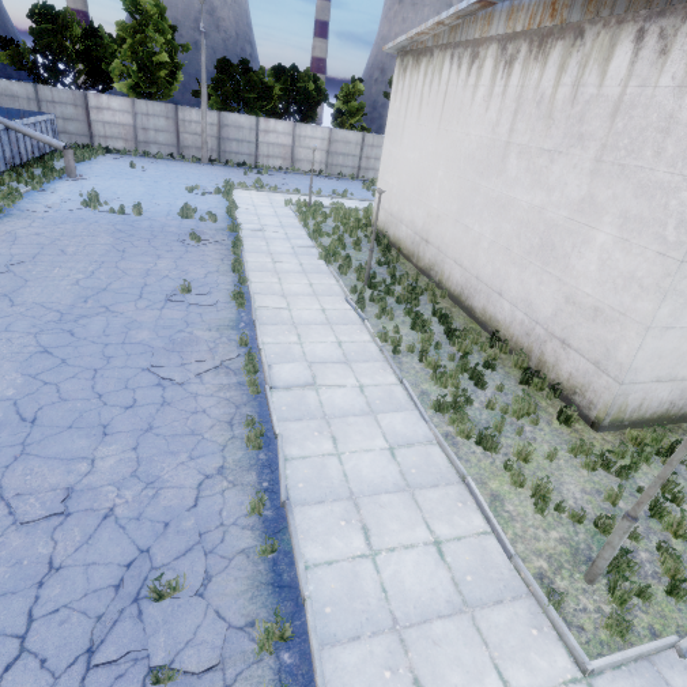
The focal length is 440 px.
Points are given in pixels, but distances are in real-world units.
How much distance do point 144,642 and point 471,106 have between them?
1524 centimetres

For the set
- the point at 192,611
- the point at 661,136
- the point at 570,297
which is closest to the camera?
the point at 192,611

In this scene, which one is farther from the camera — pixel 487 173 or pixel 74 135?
pixel 74 135

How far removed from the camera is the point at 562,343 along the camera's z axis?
10.2 meters

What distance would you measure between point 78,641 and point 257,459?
3201 millimetres

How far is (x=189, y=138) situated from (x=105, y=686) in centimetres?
3564

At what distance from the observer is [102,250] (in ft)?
49.2

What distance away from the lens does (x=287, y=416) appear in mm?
8613

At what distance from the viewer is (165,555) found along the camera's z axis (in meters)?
5.89

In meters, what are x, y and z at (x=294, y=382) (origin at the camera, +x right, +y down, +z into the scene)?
(-1.04, 0.84, 9.57)

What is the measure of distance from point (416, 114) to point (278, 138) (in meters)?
20.6

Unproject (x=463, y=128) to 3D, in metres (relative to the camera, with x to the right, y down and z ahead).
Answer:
(4.01, -7.19, 14.07)

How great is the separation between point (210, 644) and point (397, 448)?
14.0ft

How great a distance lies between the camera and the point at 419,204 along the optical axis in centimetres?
1730

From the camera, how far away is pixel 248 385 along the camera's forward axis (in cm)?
935

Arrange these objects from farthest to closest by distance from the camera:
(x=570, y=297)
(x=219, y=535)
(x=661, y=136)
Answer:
(x=570, y=297), (x=661, y=136), (x=219, y=535)

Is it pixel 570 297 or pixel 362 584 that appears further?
pixel 570 297

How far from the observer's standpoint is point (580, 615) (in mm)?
5764

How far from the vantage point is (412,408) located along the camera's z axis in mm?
9319

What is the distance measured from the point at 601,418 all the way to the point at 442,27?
1422cm

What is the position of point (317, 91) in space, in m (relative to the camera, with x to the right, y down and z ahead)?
(-2.23, -22.41, 38.01)

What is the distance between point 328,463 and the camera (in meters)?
7.67
